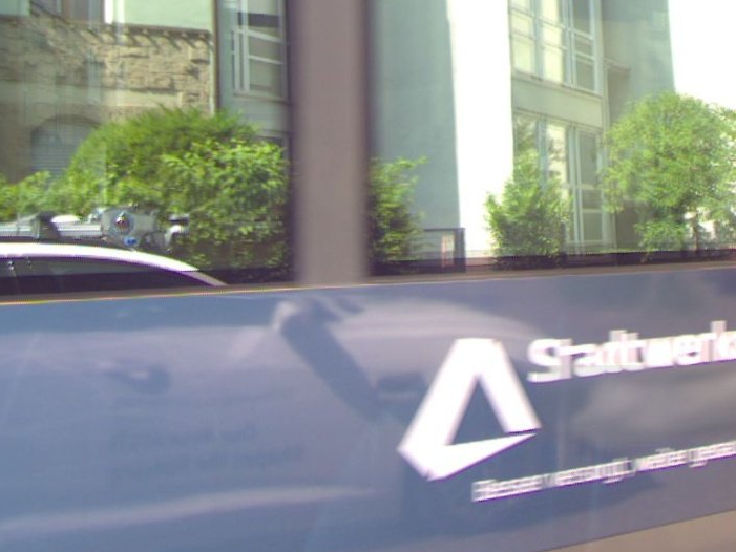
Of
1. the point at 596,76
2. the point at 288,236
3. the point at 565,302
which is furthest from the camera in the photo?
the point at 288,236

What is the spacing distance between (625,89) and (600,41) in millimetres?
217

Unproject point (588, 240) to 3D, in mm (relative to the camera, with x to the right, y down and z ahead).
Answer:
(599, -94, 2803)

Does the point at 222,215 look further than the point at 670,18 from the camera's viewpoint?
Yes

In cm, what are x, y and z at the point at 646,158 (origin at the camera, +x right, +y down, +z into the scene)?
(82, -34, 303)

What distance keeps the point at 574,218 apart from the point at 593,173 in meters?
0.13

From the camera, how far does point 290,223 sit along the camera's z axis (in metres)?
4.49

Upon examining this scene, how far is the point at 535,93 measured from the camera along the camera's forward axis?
3.03m

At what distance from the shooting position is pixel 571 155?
292 centimetres

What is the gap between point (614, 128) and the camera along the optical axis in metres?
2.98

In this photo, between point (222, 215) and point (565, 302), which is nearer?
point (565, 302)

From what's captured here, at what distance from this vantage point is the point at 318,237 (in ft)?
14.8

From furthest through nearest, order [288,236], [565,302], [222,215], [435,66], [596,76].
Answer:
[222,215] > [288,236] > [596,76] > [565,302] > [435,66]

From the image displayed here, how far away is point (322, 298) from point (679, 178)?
1892mm

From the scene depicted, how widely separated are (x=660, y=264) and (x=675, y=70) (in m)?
0.70

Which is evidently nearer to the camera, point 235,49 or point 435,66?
point 435,66

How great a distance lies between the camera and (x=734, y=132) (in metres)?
3.16

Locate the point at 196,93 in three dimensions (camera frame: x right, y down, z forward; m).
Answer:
(-0.78, -0.80, 4.66)

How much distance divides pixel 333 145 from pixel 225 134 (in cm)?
262

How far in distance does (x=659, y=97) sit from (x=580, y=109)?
37 centimetres

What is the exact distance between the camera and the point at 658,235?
3003mm

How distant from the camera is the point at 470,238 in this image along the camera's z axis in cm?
285

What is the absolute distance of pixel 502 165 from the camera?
272 cm
